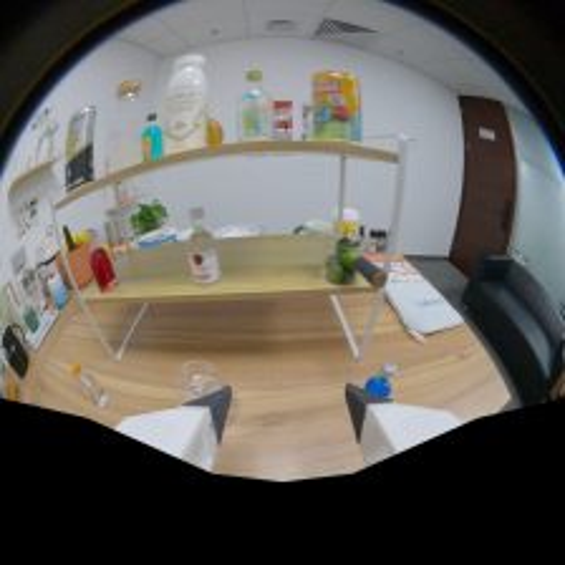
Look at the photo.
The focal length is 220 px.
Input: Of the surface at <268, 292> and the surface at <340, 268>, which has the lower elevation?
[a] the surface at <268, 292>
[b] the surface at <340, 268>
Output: [a]
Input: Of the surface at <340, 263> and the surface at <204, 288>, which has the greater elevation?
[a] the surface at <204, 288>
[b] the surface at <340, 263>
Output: [b]
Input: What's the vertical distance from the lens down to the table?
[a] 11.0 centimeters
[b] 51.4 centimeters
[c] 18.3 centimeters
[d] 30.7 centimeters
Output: [d]
